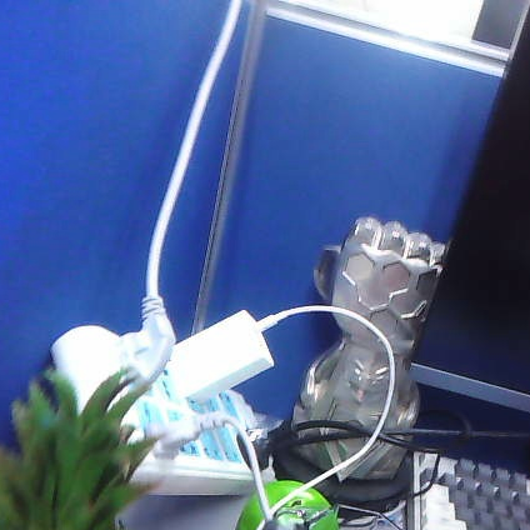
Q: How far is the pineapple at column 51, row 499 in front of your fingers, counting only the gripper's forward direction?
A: Looks like 118 mm.
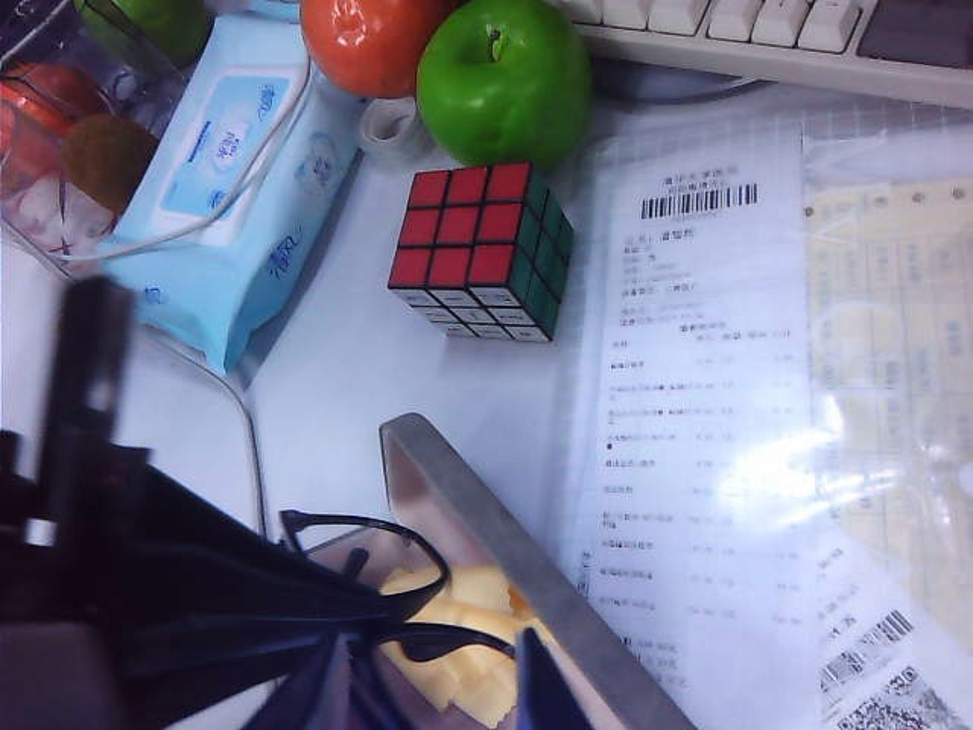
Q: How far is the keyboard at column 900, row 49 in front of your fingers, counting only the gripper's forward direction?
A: Looks like 222 mm.
